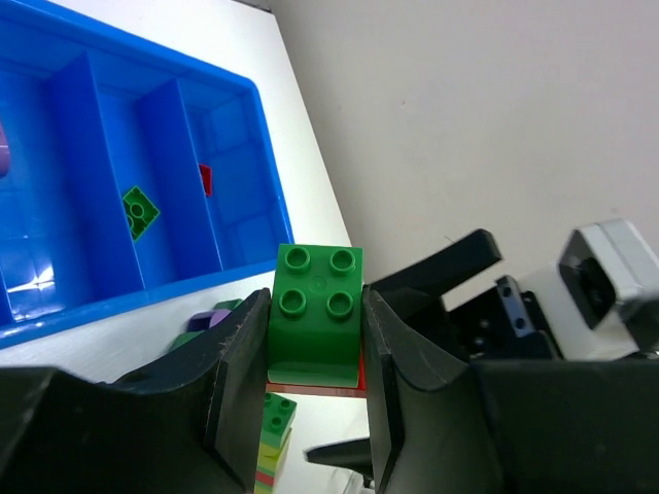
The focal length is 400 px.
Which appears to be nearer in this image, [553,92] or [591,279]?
[591,279]

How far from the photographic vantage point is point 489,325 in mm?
246

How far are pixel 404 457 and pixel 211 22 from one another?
0.59 metres

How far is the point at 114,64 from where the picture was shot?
0.31 metres

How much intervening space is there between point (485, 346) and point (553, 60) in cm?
53.4

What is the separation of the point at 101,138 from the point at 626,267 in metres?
0.33

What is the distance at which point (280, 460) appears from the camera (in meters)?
0.33

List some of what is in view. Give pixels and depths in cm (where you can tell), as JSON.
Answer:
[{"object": "red brick", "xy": [205, 178]}, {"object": "green brick", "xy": [318, 297], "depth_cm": 13.7}]

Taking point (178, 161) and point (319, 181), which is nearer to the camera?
point (178, 161)

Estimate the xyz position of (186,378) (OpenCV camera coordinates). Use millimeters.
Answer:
(-26, 23, 70)

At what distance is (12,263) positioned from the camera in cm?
27.0

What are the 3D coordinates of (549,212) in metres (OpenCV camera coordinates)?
(0.353, -0.057, 0.654)

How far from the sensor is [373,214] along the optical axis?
77.4 cm

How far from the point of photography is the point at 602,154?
60.1 cm

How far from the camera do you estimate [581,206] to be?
63.3 centimetres

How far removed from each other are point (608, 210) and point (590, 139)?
0.11 meters

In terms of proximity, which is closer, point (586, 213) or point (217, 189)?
point (217, 189)

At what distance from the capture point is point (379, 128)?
2.364 feet
